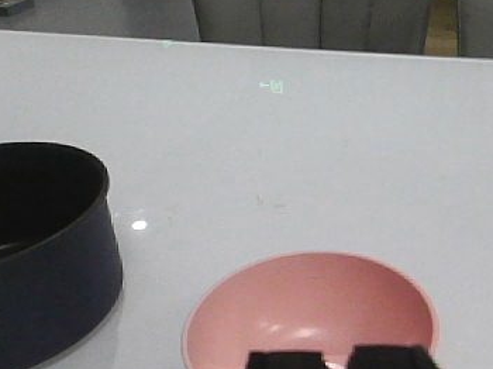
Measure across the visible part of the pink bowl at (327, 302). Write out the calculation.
Actual span ≈ 13.6 cm
Edges: (183, 341), (433, 308)
Apparent span = sqrt((433 - 183)^2 + (341 - 308)^2) = 252 px
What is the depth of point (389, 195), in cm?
59.7
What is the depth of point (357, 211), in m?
0.57
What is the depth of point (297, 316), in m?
0.42
